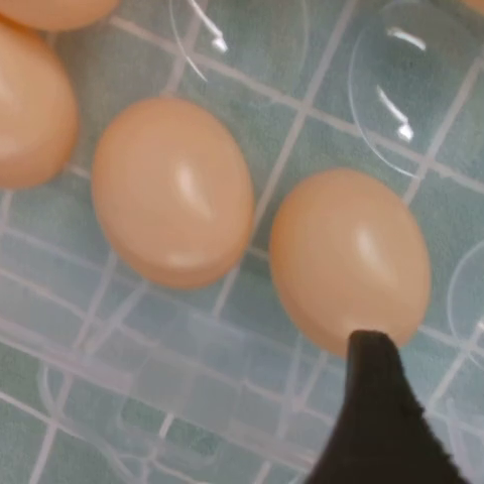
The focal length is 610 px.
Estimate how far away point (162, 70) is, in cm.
18.6
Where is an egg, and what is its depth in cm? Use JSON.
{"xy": [13, 113], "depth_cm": 16.4}
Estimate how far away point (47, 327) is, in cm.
22.5
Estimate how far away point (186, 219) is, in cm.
16.6
